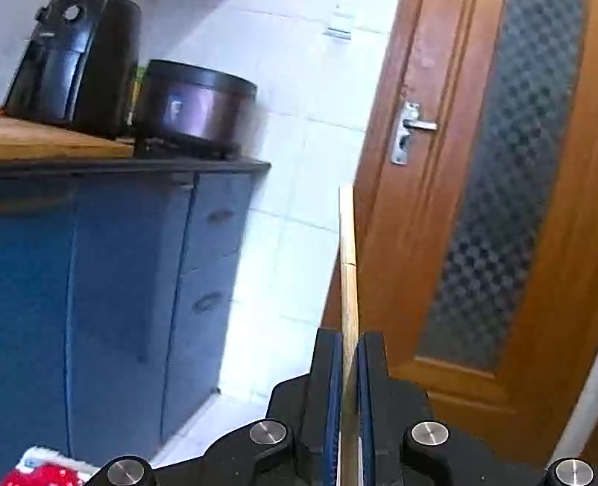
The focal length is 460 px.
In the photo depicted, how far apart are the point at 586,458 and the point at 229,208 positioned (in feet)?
4.190

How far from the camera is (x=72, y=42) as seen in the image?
72.7 cm

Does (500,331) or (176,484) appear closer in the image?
(176,484)

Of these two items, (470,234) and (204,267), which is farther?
(470,234)

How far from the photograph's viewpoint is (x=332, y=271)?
1352 millimetres

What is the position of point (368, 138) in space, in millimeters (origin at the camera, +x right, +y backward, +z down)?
(194, -1268, -296)

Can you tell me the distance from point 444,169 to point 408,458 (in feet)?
4.102

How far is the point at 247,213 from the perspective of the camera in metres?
1.371

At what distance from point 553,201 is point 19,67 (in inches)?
53.18

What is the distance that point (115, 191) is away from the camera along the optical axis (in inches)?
27.48

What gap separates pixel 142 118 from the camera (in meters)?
1.078

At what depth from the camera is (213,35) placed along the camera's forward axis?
1330mm

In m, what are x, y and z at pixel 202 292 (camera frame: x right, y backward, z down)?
(-0.255, -1.191, 0.130)

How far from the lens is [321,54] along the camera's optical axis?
1267 mm

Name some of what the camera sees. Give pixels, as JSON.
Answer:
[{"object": "wooden chopstick", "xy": [348, 279]}]

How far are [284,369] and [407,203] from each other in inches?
25.87

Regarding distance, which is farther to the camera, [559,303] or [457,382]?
[457,382]

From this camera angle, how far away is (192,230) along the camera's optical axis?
1.034m
